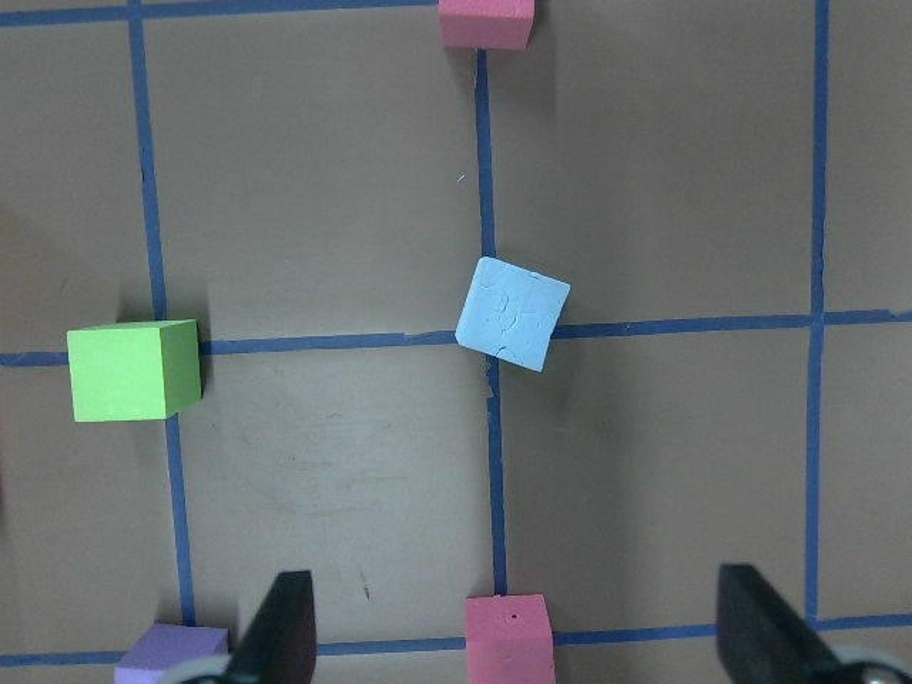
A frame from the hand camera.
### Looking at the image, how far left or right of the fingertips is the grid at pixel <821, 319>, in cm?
About 25.1 centimetres to the right, I think.

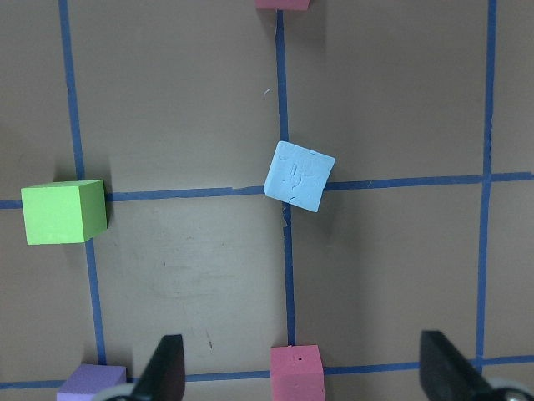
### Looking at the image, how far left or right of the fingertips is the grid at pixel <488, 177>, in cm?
About 24.7 centimetres to the right, I think.

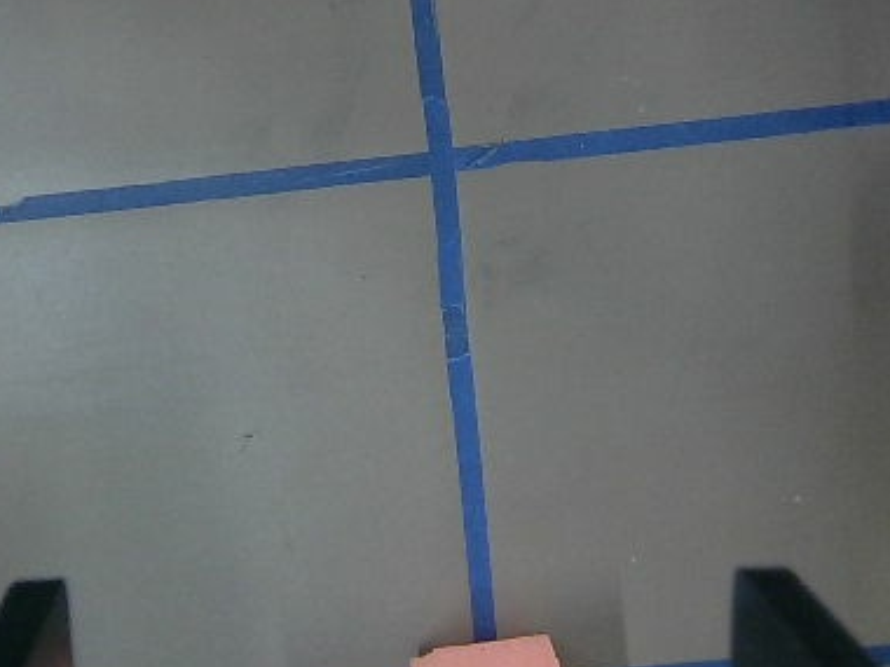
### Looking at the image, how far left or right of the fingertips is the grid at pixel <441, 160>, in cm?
About 3.9 centimetres to the right, I think.

